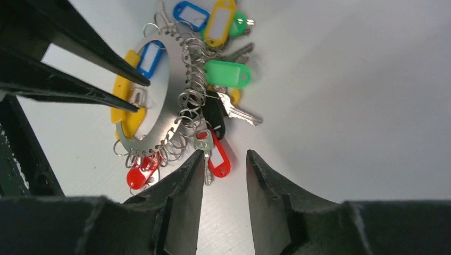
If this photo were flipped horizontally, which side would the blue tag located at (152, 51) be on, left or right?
right
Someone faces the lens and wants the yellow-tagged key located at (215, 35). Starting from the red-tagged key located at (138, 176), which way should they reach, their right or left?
left
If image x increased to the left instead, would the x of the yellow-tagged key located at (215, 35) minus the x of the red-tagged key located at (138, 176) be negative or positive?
negative
